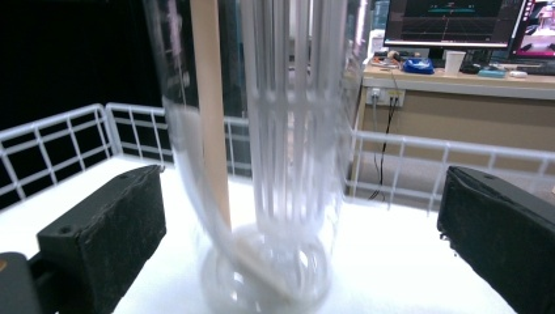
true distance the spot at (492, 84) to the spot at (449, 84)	0.5 feet
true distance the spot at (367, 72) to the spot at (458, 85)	1.3 feet
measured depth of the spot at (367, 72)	4.6 feet
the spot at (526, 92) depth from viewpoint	3.9 feet
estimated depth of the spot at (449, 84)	4.2 feet
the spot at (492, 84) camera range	4.0 feet
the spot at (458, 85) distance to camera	4.1 feet
